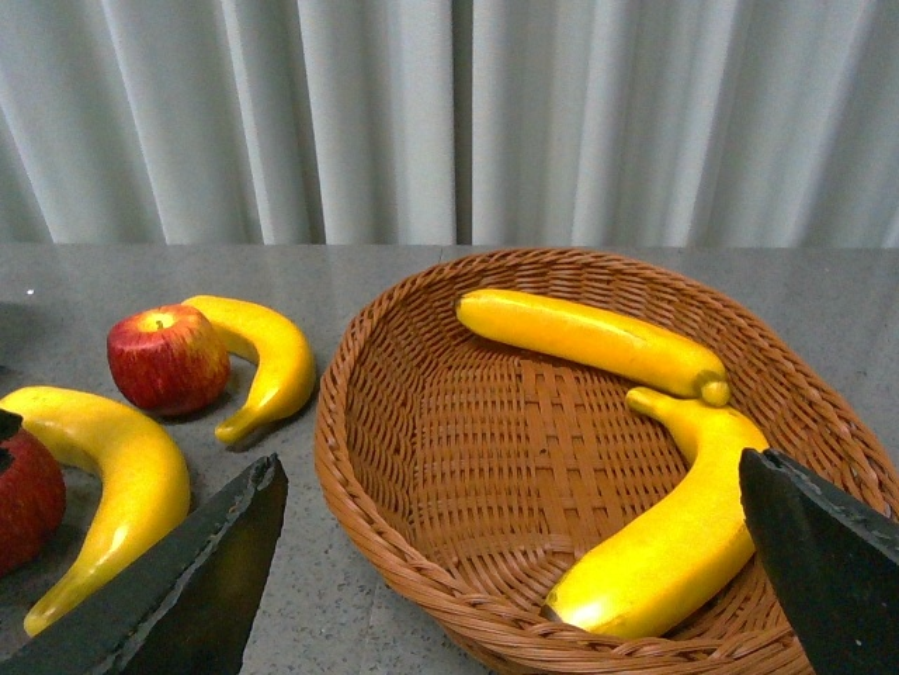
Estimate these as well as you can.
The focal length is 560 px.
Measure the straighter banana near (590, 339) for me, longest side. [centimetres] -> 17.9 cm end to end.
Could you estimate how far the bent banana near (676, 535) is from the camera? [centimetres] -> 21.9 cm.
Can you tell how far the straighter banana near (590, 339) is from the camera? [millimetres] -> I'd estimate 371 mm.
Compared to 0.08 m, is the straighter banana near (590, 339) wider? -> no
